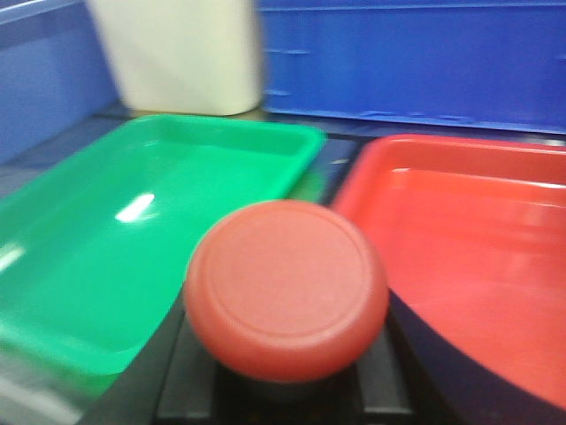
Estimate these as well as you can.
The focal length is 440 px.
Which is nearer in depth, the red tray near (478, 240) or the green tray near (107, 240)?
red tray

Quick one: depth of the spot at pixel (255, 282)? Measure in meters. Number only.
0.077

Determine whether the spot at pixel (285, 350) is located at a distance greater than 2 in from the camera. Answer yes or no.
Yes.

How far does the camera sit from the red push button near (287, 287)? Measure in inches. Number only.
3.0

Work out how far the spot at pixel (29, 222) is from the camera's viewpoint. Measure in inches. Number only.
17.1

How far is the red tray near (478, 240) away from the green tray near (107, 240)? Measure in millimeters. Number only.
317

